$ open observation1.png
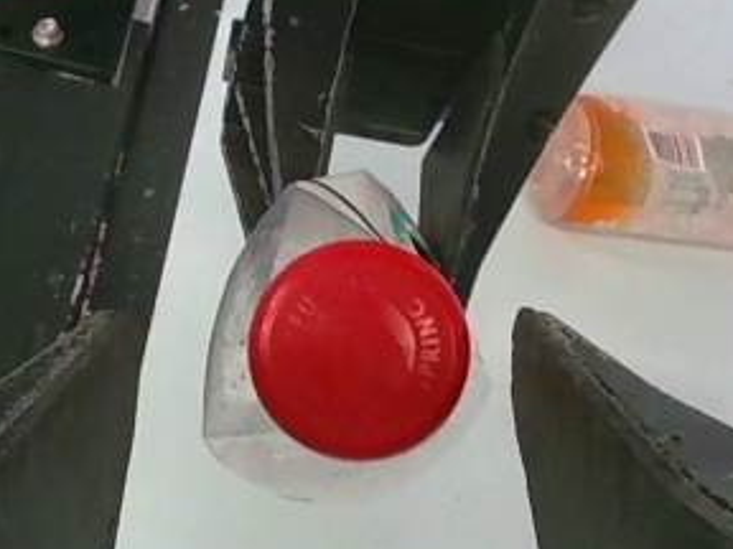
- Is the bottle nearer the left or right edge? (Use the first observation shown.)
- Right.
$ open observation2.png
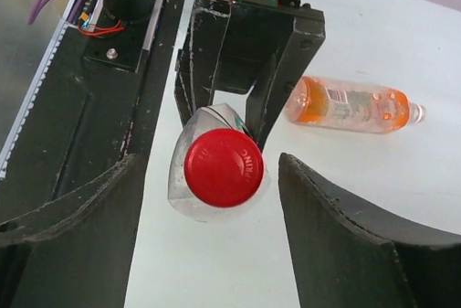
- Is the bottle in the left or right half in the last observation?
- Right.
